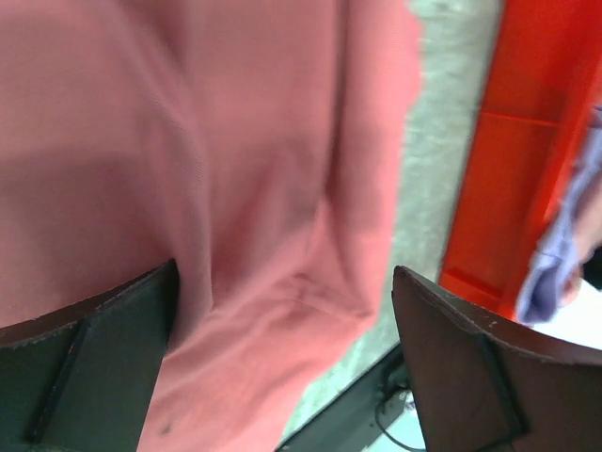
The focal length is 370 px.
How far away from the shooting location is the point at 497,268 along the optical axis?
0.298 meters

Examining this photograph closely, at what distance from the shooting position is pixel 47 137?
0.110m

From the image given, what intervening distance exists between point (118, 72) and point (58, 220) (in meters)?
0.052

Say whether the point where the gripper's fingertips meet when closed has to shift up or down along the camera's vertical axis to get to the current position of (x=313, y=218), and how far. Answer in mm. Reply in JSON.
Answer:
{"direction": "up", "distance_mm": 23}

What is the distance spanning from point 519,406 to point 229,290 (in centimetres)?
12.5

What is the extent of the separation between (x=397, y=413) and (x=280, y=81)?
15.14 inches

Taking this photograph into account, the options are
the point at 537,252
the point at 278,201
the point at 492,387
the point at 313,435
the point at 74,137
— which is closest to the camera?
the point at 492,387

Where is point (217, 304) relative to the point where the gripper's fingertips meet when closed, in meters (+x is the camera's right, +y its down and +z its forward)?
(-0.031, 0.016, 0.015)

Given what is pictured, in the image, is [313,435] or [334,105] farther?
[313,435]

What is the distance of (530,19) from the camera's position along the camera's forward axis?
9.61 inches

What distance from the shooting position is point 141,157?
0.420 ft

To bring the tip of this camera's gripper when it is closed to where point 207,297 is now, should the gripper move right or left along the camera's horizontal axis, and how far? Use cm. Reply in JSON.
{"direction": "left", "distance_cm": 3.2}

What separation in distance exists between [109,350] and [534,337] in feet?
0.331

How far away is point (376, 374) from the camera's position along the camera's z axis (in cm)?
34.4

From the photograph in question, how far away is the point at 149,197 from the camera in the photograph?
5.24 inches

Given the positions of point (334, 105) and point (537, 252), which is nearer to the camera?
point (334, 105)

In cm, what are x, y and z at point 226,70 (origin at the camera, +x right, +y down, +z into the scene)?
(-2.8, -6.1, 14.2)

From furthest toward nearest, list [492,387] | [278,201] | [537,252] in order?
[537,252]
[278,201]
[492,387]

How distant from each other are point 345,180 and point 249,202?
2.17 inches

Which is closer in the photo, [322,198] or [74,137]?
[74,137]

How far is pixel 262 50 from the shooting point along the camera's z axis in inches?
5.86

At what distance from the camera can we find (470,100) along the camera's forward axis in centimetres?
28.2

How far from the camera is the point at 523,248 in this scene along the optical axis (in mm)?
269

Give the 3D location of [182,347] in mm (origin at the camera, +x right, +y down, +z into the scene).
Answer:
(-51, 52, 161)

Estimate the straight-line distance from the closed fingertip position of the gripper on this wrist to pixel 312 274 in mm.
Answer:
63

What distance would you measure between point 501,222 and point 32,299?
0.301 metres

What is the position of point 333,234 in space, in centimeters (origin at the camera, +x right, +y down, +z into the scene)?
(1.9, 0.4, 20.7)
